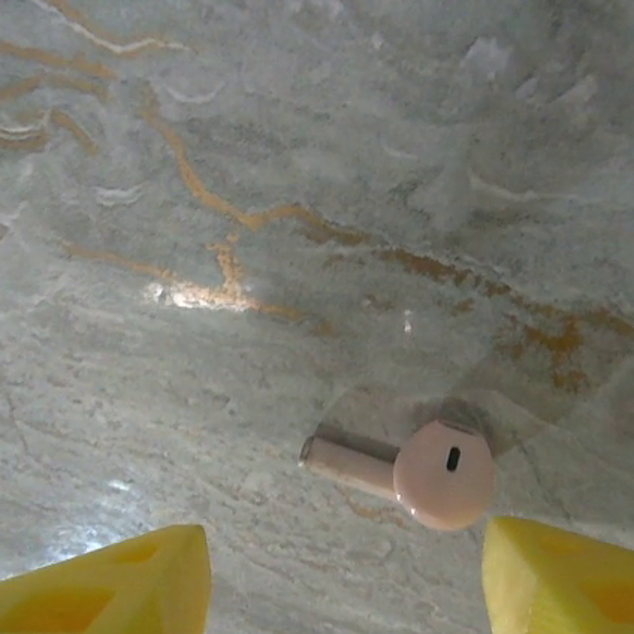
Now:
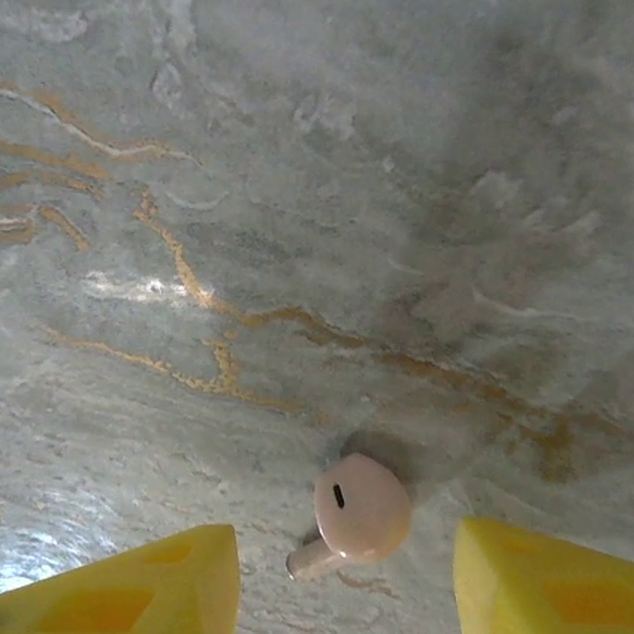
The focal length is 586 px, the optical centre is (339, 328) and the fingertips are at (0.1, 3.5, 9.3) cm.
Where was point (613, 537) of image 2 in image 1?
[633, 455]
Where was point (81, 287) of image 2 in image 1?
[91, 195]
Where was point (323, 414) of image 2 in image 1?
[326, 321]
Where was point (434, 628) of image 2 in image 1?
[448, 564]
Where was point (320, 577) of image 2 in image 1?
[331, 506]
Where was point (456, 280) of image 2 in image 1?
[451, 163]
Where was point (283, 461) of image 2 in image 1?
[289, 375]
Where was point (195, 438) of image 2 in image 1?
[203, 353]
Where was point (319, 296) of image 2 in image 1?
[316, 190]
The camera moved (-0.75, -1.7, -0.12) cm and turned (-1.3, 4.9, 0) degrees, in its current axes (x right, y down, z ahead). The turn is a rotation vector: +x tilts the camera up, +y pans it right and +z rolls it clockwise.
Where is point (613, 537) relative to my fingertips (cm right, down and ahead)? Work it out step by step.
In image 1: (633, 455)
Lens distortion: small
With the camera's turn undone = (633, 455) rotated by (1.3, -4.9, 0) degrees = (572, 437)
Shift in y = 437 - 537 = -100 px
Pixels from centre = 437 - 328 = 109 px
Depth = (focal length * move down - pixels from centre * move ahead) / shift = (586 * (-1.7) - 109 * (-0.12)) / (-100) = (-996.2 - (-13.08)) / (-100) = -983.12 / (-100) = 9.8 cm
Right of the camera = (x - centre x) * depth / focal length = (613 - 339) * 9.8 / 586 = 4.6 cm
Down from the camera = (y - centre y) * depth / focal length = (537 - 328) * 9.8 / 586 = 3.5 cm
Offset = (right, down, depth) - fingertips = (4.6, 3.5, 9.8) - (0.1, 3.5, 9.3) = (4.5, 0.0, 0.5) cm
Is that point where the fingertips would close? maybe
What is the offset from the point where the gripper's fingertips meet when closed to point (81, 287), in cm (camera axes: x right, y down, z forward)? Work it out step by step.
In image 1: (91, 195)
Lens distortion: small
With the camera's turn undone = (91, 195) rotated by (1.3, -4.9, 0) degrees = (28, 175)
Shift in y = 175 - 287 = -112 px
Pixels from centre = 175 - 328 = -153 px
Depth = (focal length * move down - pixels from centre * move ahead) / shift = (586 * (-1.7) - (-153) * (-0.12)) / (-112) = (-996.2 - 18.36) / (-112) = -1014.56 / (-112) = 9.1 cm
Right of the camera = (x - centre x) * depth / focal length = (81 - 339) * 9.1 / 586 = -4.0 cm
Down from the camera = (y - centre y) * depth / focal length = (287 - 328) * 9.1 / 586 = -0.6 cm
Offset = (right, down, depth) - fingertips = (-4.0, -0.6, 9.1) - (0.1, 3.5, 9.3) = (-4.1, -4.1, -0.2) cm
Is that point where the fingertips would close? no
